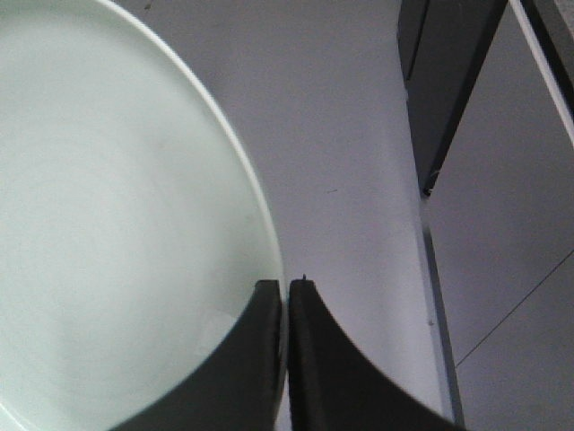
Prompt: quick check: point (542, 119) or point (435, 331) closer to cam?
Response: Point (542, 119).

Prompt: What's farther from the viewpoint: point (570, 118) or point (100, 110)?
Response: Point (570, 118).

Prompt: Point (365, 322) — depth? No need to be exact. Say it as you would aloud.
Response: Forty-seven inches.

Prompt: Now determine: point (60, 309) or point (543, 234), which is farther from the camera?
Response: Point (543, 234).

